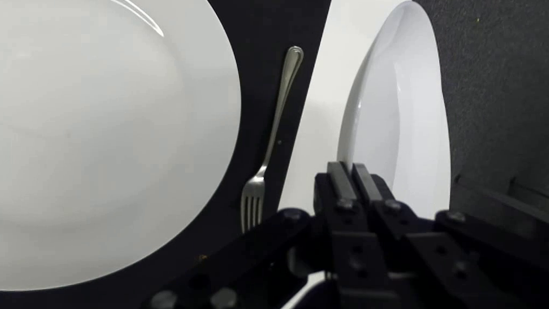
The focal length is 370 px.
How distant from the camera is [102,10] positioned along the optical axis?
0.232 metres

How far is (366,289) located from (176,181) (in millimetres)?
234

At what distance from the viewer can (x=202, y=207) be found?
11.99 inches

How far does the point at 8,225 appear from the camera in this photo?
24.4 centimetres

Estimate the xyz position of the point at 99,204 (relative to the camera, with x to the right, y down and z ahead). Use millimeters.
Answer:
(-128, 37, 274)

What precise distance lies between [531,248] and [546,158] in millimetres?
3033

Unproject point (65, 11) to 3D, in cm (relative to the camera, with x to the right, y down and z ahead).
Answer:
(-12.7, -8.7, 22.3)

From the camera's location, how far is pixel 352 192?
0.141 meters

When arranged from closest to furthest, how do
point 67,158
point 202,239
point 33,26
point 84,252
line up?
point 33,26
point 67,158
point 84,252
point 202,239

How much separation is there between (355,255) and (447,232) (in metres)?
0.042

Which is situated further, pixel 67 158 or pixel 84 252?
pixel 84 252

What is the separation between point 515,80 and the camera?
77.51 inches

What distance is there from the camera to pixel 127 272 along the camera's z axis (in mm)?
318

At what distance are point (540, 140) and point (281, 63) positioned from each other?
268.6 cm

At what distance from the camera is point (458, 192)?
209.4cm

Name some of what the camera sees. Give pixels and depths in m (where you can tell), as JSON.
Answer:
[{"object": "plate", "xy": [410, 93]}, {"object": "fork", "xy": [280, 105], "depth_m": 0.337}]

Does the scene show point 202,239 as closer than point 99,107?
No

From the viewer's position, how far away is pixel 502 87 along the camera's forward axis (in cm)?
191.9
